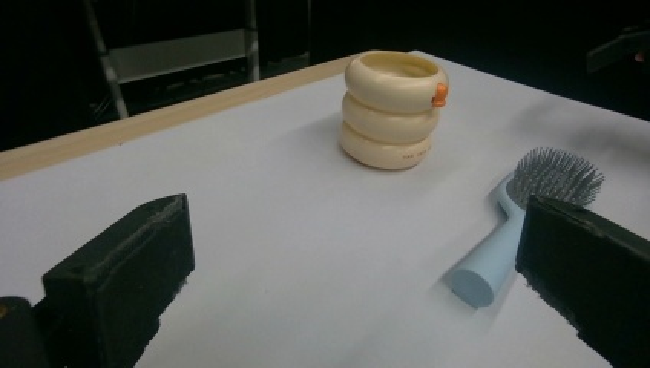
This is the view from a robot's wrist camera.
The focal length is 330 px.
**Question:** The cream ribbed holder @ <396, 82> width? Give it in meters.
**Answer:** 0.099 meters, roughly.

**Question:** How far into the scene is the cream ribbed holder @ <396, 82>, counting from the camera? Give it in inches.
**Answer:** Close to 11.8 inches.

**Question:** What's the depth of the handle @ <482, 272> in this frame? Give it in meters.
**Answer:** It's 0.225 meters away.

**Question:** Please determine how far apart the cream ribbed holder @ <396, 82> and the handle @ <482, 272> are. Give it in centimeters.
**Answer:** 17.5 centimeters

